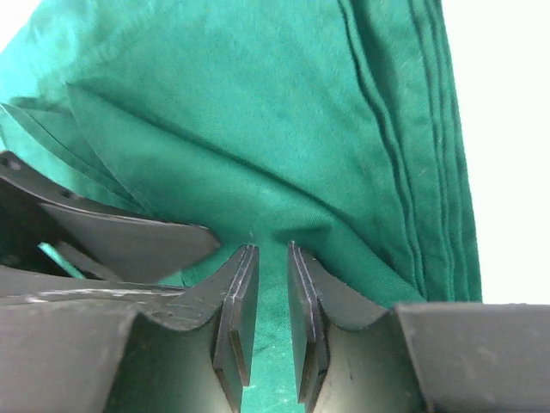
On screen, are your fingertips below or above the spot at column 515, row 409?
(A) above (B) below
A

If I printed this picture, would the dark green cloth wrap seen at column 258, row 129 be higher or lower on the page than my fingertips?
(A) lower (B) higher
B

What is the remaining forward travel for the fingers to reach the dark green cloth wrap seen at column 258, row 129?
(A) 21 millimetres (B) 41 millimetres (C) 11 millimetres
B

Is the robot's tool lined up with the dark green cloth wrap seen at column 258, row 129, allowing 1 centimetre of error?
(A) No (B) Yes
A

